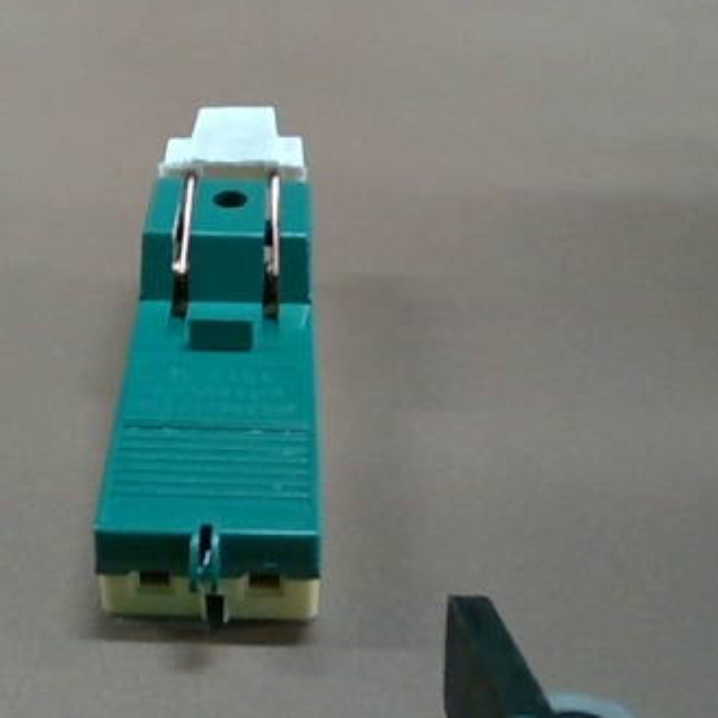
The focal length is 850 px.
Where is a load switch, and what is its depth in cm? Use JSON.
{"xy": [212, 391], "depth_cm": 18.6}
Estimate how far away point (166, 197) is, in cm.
21.5
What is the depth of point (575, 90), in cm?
39.2
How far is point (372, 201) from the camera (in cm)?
30.9
